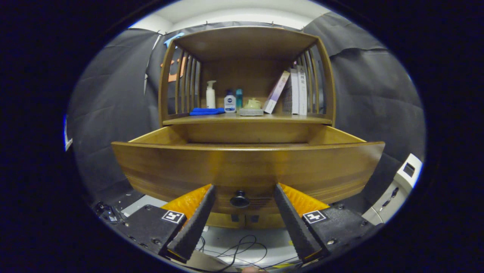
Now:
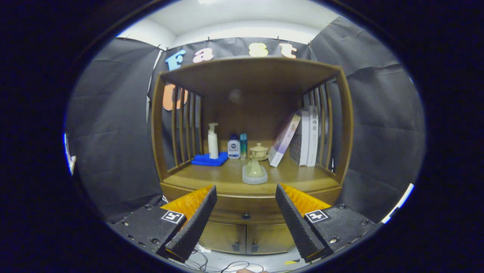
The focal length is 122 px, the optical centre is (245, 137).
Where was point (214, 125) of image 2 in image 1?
[212, 82]
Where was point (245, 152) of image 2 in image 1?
[241, 106]
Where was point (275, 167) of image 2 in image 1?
[269, 113]
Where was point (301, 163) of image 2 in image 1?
[293, 111]
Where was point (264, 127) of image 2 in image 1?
[257, 86]
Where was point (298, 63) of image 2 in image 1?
[285, 32]
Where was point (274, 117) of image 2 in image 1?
[267, 78]
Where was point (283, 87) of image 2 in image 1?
[274, 53]
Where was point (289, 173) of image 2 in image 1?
[282, 115]
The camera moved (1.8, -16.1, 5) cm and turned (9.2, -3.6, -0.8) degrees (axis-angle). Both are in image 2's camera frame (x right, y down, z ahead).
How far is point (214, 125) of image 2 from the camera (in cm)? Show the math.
In image 1: (212, 82)
Lens distortion: too large to triangulate
Estimated depth ~ 55.3 cm
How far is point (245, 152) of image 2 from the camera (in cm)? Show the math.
In image 1: (241, 106)
Lens distortion: too large to triangulate
Estimated depth ~ 58.9 cm
